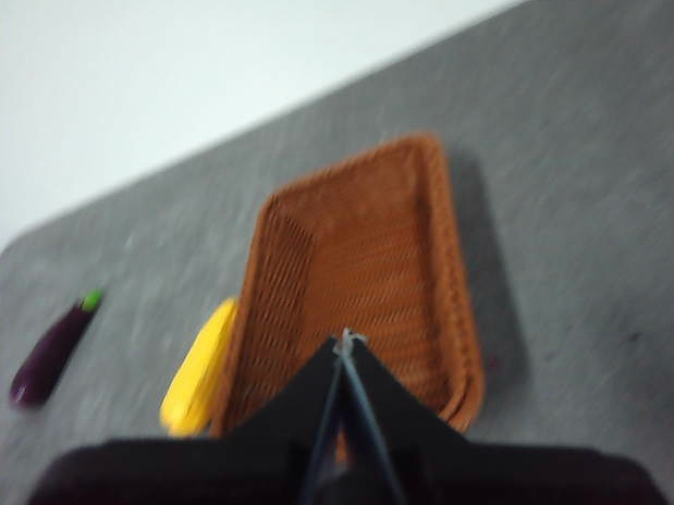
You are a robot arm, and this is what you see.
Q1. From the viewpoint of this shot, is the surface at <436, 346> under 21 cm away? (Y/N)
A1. N

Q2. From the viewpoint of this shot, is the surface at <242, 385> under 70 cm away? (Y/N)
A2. Y

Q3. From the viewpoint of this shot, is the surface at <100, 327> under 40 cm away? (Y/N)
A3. N

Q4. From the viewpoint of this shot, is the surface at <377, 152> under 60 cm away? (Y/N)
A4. Y

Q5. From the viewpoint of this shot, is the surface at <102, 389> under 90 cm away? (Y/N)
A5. Y

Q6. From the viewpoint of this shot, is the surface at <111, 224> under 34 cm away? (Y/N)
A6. N

